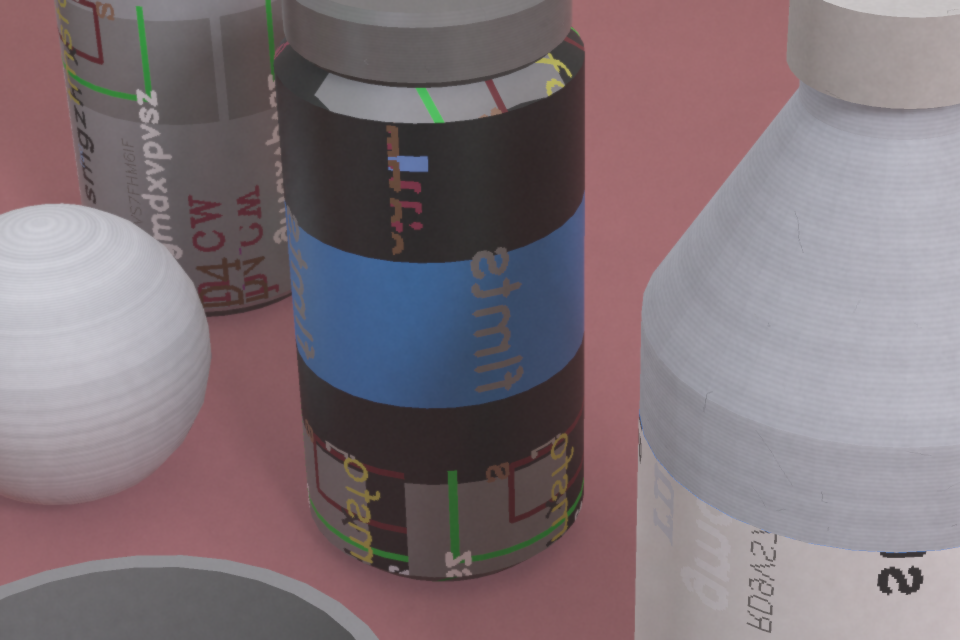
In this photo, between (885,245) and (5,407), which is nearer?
(885,245)

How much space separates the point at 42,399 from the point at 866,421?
0.701ft

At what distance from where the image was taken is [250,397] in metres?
0.526

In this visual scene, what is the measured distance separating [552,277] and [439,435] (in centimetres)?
3.9

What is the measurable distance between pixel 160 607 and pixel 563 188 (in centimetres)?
12.7

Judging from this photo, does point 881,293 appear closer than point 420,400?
Yes

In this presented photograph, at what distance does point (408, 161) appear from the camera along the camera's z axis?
1.326 feet

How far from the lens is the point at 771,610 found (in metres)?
0.310

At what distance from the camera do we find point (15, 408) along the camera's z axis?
0.451 m

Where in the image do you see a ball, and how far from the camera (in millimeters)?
[92, 354], 451 millimeters

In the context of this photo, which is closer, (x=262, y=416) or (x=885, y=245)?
(x=885, y=245)

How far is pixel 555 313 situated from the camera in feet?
1.428

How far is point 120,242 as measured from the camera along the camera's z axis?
466mm

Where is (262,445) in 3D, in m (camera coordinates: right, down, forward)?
(-0.051, 0.029, 0.509)

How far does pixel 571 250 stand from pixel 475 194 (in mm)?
33

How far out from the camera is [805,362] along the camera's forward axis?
29.3 cm

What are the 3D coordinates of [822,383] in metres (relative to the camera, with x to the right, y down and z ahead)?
(0.046, 0.009, 0.292)

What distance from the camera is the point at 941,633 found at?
12.11 inches
